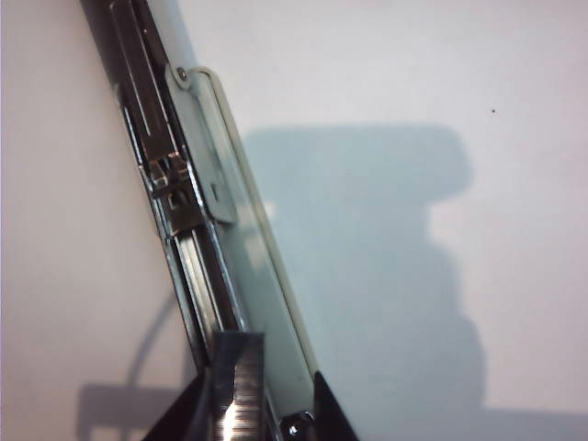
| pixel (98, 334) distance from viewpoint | 158 millimeters |
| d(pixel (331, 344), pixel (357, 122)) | 79 millimeters |
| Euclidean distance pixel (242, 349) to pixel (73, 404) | 100 millimeters |
